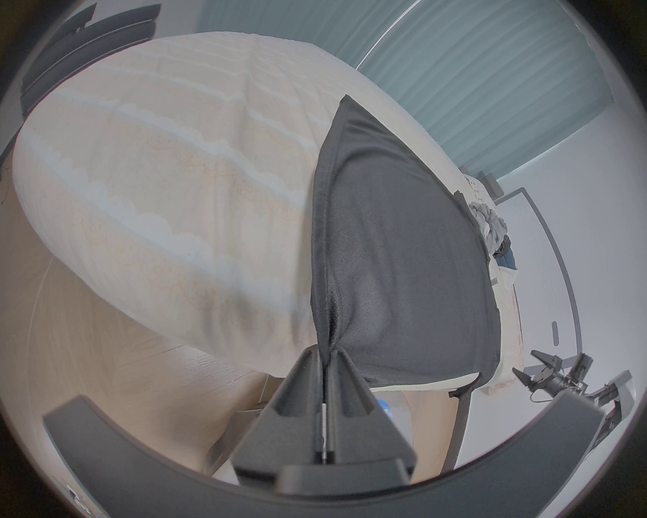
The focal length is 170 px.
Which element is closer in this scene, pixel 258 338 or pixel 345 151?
pixel 258 338

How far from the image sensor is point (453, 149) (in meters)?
1.246

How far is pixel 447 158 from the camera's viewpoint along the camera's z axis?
89.7 centimetres

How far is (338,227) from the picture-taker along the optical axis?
5.94 inches

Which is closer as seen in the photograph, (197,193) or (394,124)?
(197,193)

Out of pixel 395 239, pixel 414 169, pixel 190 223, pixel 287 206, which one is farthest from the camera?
pixel 414 169

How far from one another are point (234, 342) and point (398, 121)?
0.728 m

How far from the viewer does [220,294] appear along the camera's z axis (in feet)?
0.291

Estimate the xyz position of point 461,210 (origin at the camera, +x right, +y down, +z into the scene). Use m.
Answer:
(0.390, -0.135, 0.401)

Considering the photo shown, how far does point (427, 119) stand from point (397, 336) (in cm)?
177.8

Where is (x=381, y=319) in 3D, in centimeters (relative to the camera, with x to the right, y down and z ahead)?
(5.1, 5.2, 14.2)

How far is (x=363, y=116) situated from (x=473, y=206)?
0.653m

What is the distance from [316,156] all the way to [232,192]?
0.101m

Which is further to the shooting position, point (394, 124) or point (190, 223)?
point (394, 124)

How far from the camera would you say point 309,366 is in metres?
0.067

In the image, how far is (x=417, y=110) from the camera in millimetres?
1060

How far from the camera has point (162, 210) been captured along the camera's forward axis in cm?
8.0

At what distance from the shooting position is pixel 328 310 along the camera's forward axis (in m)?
0.108

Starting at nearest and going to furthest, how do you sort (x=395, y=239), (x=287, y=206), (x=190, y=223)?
(x=190, y=223), (x=287, y=206), (x=395, y=239)

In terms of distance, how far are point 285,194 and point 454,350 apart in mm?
289

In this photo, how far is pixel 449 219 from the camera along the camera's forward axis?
318 mm

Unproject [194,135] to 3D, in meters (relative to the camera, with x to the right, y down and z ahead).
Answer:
(-0.101, -0.098, 0.102)

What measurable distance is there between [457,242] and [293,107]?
1.230 feet
